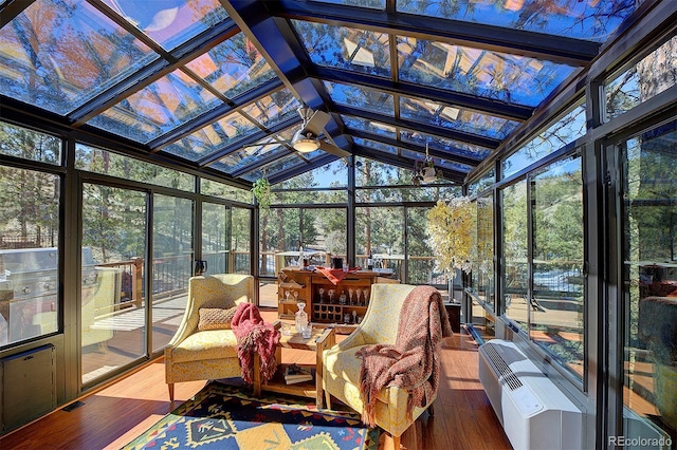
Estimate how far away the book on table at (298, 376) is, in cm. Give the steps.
Edge pixels: (284, 376), (313, 376)
Real size ≈ 29.0 cm
Apparent size = 313 − 284 = 29 px
Focal length ≈ 290 px
Depth = focal length × real size ÷ apparent size = 290 × 29.0 ÷ 29 = 290.0 cm
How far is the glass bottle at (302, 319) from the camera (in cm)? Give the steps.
Edge pixels: (301, 301), (301, 333)
Real size ≈ 34.2 cm
Apparent size = 333 − 301 = 32 px
Depth = focal length × real size ÷ apparent size = 290 × 34.2 ÷ 32 = 309.9 cm
